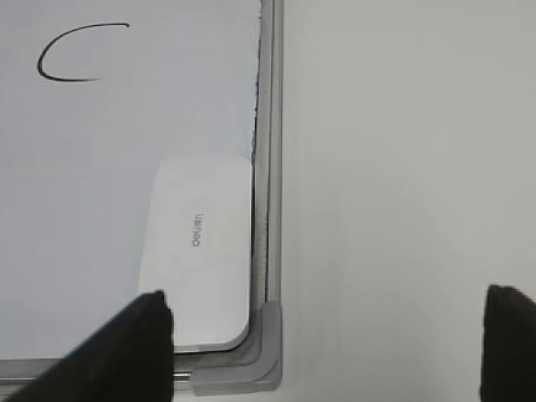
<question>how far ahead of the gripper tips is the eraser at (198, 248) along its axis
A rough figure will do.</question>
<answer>The fingertips would draw even with the eraser at (198, 248) after a forward move of 0.22m.</answer>
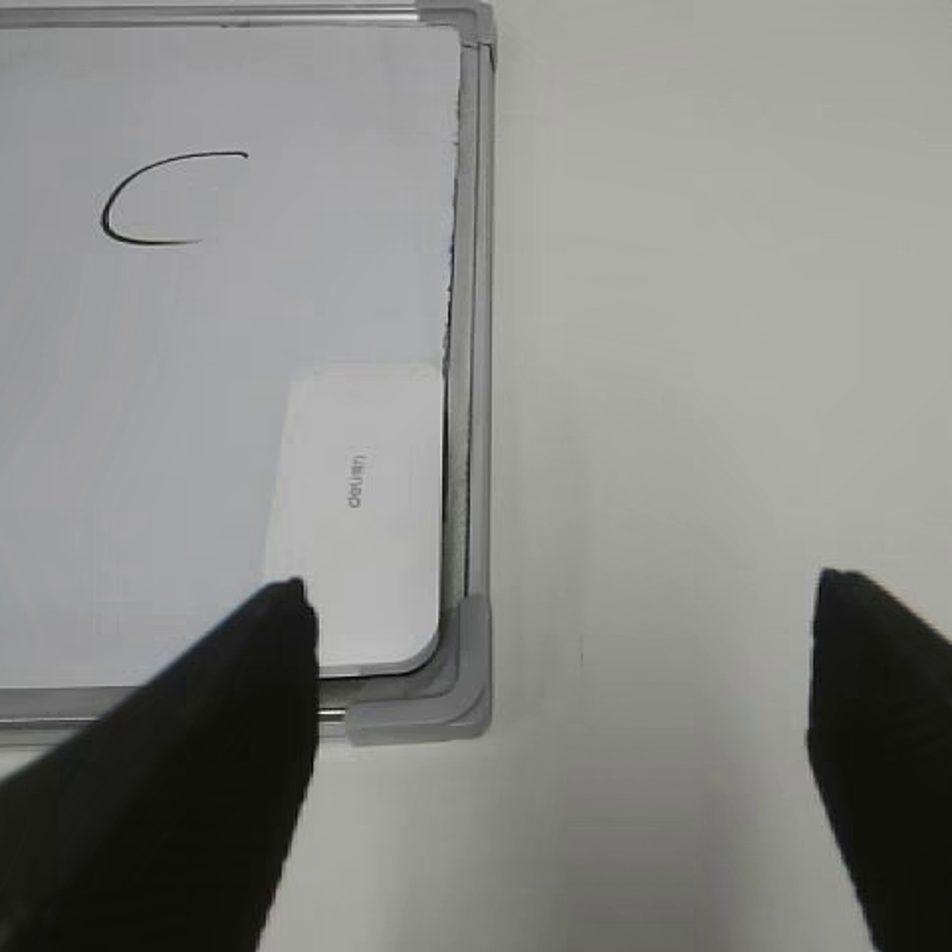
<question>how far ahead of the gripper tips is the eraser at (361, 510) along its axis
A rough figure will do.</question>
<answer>The fingertips would draw even with the eraser at (361, 510) after a forward move of 0.22m.</answer>
